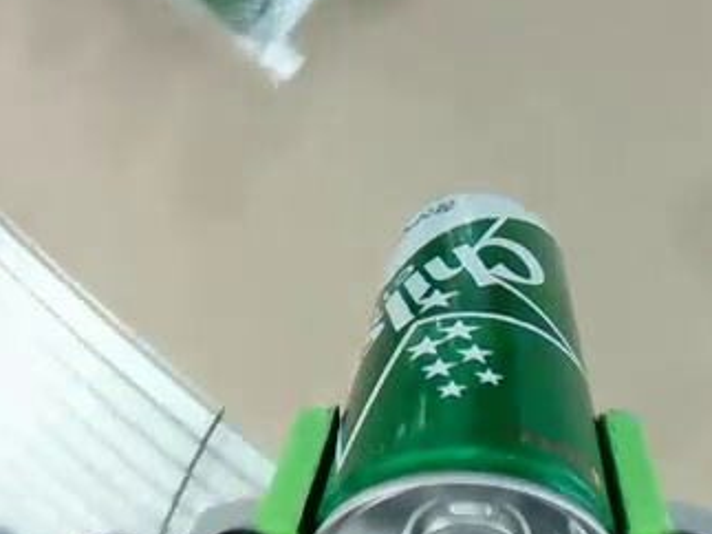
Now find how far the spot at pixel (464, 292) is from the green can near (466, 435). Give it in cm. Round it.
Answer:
5 cm.
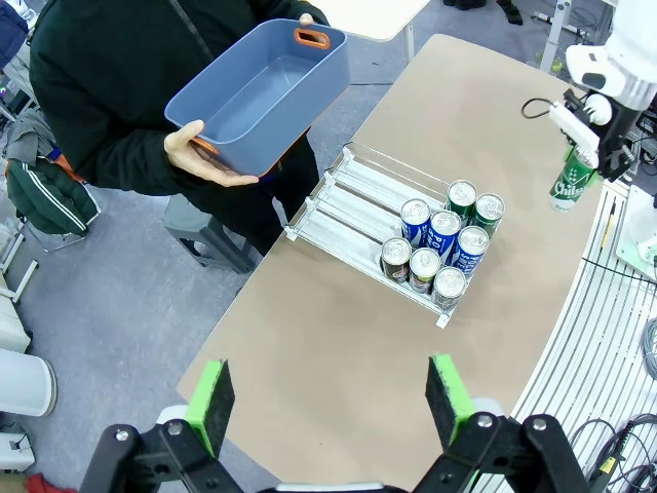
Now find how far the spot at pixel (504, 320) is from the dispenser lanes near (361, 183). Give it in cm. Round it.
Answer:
42 cm.
